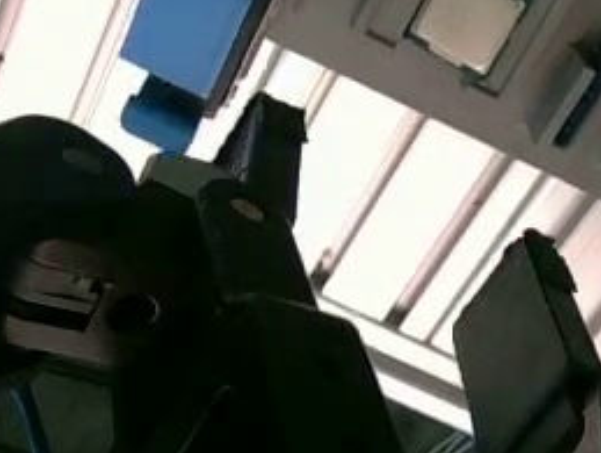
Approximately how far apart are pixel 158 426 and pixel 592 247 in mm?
320

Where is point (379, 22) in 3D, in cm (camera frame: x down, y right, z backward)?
(-7.4, 2.9, -33.5)

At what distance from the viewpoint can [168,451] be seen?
9.8 centimetres

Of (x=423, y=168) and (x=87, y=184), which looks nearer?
(x=87, y=184)

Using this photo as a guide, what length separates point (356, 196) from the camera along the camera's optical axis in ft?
1.275

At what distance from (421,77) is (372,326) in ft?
0.403

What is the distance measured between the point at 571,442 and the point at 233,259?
0.171ft

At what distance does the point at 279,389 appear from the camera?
8.5 cm

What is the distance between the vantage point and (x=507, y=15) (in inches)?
12.87

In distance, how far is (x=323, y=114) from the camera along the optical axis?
0.372m

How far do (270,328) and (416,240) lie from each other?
30.9 cm

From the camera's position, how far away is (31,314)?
0.104 metres

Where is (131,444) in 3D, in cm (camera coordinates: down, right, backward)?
(2.5, -1.9, -10.4)

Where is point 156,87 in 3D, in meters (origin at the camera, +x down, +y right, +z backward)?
(-0.030, -0.031, -0.202)

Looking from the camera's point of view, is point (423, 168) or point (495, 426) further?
point (423, 168)

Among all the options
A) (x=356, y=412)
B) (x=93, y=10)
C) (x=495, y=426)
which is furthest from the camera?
(x=93, y=10)

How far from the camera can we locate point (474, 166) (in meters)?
0.377

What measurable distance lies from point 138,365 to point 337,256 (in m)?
0.299

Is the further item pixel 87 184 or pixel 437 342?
pixel 437 342

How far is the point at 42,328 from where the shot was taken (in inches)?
4.08

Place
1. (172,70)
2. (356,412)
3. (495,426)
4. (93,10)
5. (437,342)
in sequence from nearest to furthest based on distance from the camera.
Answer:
(356,412) < (495,426) < (172,70) < (93,10) < (437,342)

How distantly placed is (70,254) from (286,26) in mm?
258

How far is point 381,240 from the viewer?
398 mm
